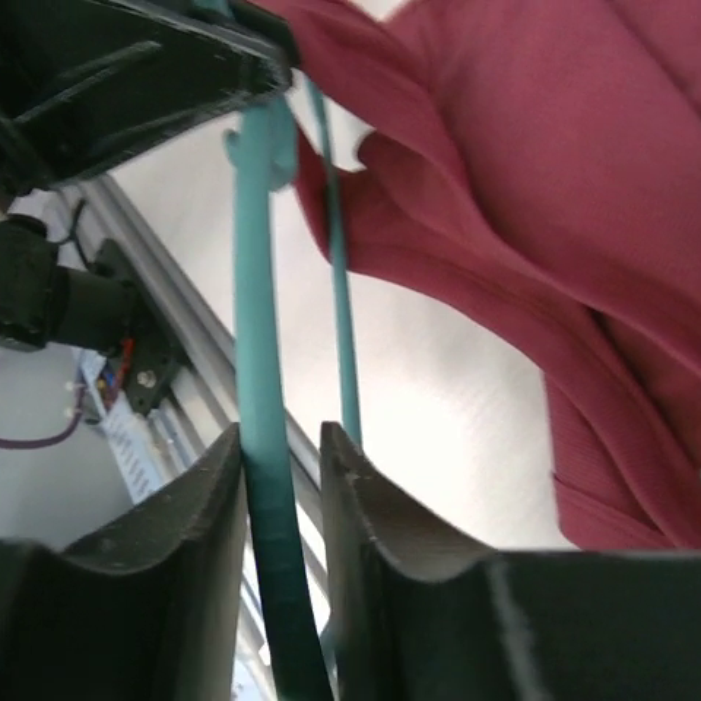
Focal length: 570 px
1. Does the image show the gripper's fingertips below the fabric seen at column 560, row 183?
Yes.
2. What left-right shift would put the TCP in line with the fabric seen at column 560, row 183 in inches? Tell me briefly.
Around 4.0 in to the right.
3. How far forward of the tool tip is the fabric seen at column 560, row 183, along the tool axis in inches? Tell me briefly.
Looks like 4.2 in.
